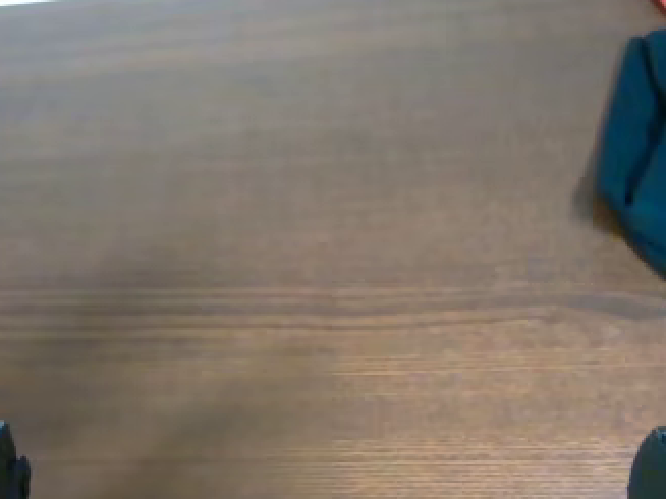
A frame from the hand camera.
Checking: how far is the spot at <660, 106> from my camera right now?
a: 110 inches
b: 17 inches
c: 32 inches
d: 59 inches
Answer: b: 17 inches
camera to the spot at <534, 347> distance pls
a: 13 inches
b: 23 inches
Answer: a: 13 inches
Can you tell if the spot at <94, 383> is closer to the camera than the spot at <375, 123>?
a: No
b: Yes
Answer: b: Yes
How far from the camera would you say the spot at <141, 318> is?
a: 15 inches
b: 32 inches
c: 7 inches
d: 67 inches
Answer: a: 15 inches
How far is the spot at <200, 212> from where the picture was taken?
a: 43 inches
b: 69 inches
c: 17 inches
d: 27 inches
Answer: c: 17 inches
